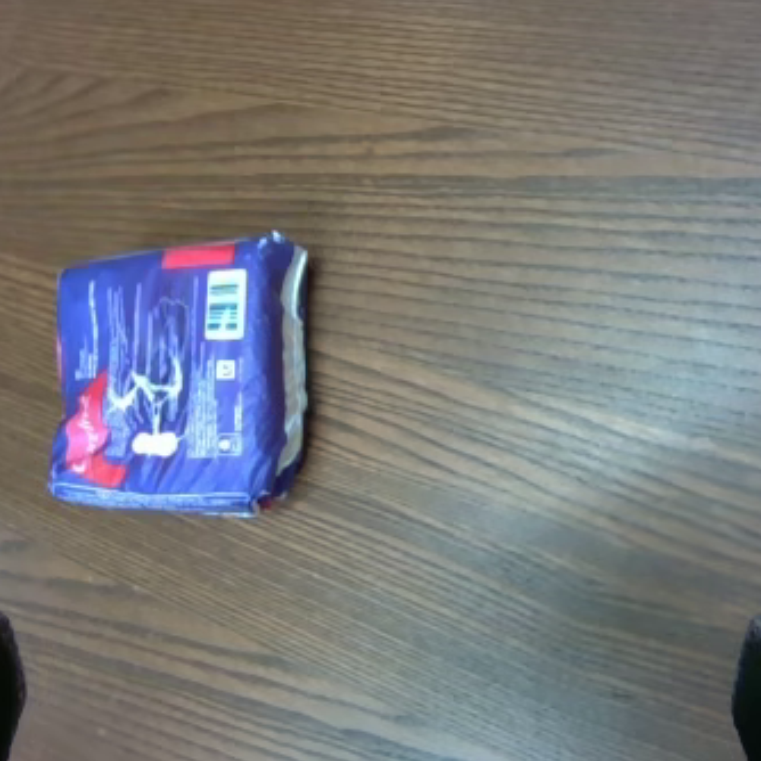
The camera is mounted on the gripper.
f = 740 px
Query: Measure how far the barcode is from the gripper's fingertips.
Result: 0.267 meters.
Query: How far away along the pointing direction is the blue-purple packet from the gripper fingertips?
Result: 0.253 meters.
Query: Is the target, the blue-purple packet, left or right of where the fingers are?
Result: Left.
